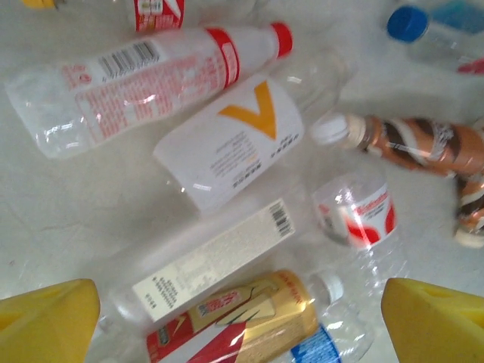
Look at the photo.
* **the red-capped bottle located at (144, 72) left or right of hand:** Left.
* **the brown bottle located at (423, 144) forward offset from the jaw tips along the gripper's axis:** 20.4cm.
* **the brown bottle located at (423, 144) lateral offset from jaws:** Right 18.0cm.
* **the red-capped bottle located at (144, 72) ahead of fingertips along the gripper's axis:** 12.7cm.
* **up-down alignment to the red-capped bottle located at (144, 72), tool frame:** Up 5.3cm.
